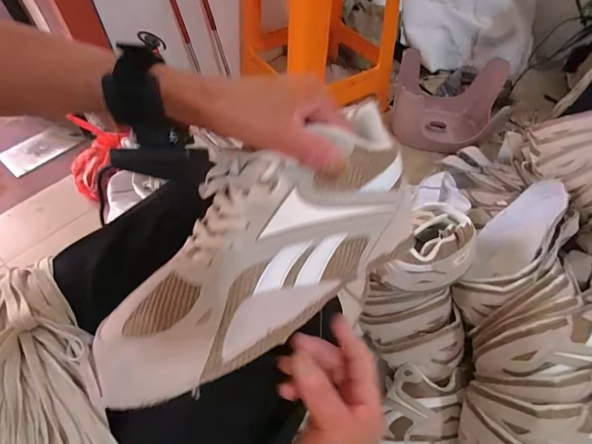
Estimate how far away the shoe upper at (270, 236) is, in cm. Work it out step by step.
Edges: (91, 350), (411, 219)
Real size ≈ 24.0 cm
Size in the image = √((411 − 91)² + (350 − 219)²) = 346 px
Focal length ≈ 350 px
Depth = focal length × real size ÷ size in the image = 350 × 24.0 ÷ 346 = 24.3 cm
